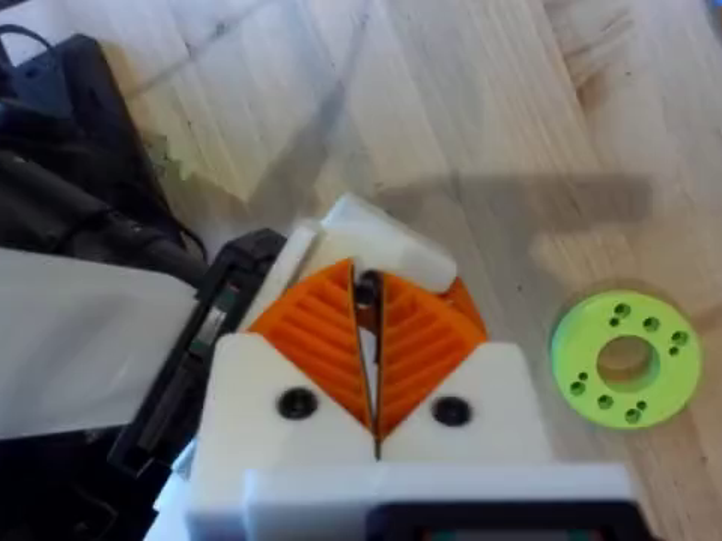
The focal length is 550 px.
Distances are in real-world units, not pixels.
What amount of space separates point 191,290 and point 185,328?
0.014m

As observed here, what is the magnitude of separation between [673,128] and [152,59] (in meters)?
0.350

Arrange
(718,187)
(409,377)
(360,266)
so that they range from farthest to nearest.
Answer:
(718,187) > (360,266) > (409,377)

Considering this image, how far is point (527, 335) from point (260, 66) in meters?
0.259

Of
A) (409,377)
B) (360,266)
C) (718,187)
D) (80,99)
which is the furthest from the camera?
(80,99)

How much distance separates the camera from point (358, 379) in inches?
6.11

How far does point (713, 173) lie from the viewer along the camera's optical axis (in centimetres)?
34.0

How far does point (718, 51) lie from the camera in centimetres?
32.9

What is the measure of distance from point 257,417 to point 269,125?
28.4 centimetres

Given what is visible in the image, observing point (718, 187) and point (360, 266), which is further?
point (718, 187)

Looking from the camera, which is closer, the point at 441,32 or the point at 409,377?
the point at 409,377

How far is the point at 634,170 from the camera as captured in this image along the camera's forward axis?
347 millimetres

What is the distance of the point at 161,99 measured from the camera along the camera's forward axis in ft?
1.283

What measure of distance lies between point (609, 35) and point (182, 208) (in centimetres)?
30.8

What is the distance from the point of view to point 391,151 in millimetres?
370

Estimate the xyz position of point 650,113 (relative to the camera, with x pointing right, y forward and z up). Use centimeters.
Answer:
(18.1, 34.0, 9.8)

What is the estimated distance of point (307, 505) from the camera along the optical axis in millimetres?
107

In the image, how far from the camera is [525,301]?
37.0 cm

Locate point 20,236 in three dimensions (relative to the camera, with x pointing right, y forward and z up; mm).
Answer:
(-124, 202, 12)

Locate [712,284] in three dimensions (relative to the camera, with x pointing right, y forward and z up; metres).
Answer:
(0.224, 0.349, -0.009)

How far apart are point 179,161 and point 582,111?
10.88 inches

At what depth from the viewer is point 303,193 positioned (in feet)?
1.260
